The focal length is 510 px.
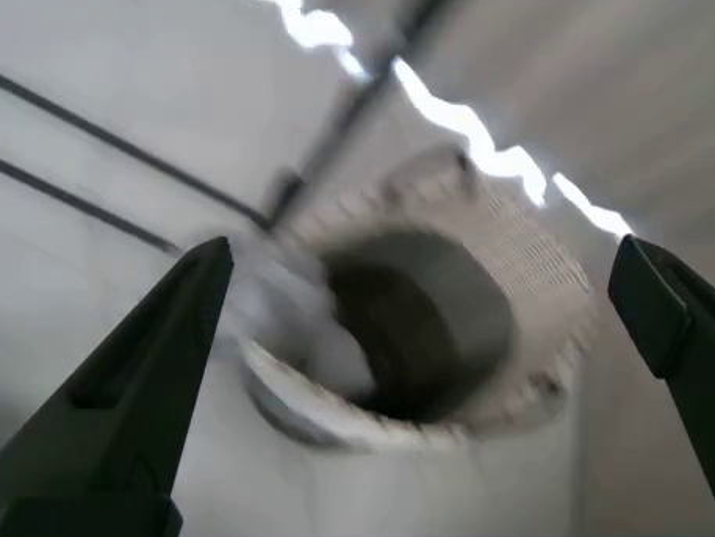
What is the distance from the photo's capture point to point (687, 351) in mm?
128

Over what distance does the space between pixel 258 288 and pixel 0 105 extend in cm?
73.7

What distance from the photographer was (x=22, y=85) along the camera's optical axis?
92.6cm

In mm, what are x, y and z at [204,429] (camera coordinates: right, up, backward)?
(-260, -275, -873)

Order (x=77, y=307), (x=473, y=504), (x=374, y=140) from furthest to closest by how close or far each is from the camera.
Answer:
1. (x=374, y=140)
2. (x=473, y=504)
3. (x=77, y=307)

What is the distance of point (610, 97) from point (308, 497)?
110.2 centimetres

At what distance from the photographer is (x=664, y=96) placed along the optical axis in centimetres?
111.4

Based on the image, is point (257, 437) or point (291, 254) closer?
point (291, 254)

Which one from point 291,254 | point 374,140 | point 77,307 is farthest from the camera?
point 374,140

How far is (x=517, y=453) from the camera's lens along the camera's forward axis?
44.20 inches

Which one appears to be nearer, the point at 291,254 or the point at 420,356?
the point at 291,254

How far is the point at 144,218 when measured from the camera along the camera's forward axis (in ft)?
3.093

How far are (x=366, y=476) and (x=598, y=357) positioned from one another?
2.254 feet

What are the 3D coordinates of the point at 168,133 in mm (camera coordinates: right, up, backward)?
(-375, 268, -1018)

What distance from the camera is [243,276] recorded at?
1.556 feet

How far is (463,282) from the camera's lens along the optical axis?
0.896 meters

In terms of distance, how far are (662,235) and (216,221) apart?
1119mm

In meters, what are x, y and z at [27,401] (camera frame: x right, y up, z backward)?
(-0.498, -0.201, -0.781)

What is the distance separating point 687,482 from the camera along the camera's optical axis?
95.5 centimetres

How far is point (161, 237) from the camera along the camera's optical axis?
0.946 m

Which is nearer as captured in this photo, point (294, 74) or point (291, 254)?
point (291, 254)

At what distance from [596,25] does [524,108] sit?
0.883 feet

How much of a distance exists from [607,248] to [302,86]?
1017 millimetres
